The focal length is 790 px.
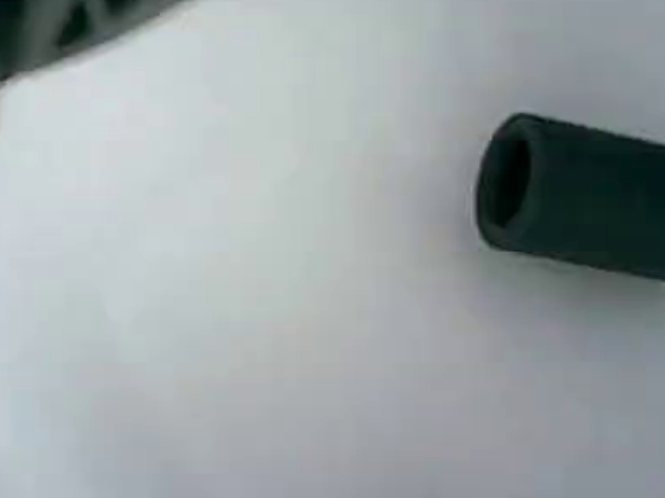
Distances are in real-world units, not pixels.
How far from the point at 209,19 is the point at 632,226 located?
6.6 centimetres

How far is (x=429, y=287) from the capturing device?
4.70 inches

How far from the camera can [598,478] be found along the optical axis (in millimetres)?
123

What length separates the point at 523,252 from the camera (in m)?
0.116

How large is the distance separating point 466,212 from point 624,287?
3.0 cm

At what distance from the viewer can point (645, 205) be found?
11.3 cm

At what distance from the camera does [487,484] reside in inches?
4.54

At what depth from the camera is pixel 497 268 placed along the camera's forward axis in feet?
0.410

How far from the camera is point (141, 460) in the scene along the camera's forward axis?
0.097m

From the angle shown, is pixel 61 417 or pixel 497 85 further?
pixel 497 85

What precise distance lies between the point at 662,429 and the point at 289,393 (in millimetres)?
63

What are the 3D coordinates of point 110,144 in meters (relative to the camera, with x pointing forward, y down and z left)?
(0.105, -0.014, 0.030)

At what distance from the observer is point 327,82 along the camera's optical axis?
0.121m

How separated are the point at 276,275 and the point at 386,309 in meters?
0.017

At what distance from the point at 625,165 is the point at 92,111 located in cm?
7.2

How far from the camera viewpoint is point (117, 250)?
0.334 feet

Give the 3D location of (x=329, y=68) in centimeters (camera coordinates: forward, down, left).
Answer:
(12.1, -2.7, 0.1)

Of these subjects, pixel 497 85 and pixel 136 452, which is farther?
pixel 497 85

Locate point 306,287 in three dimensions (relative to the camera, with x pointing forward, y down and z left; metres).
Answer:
(0.111, 0.005, 0.004)

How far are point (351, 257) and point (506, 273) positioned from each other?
2.6 cm
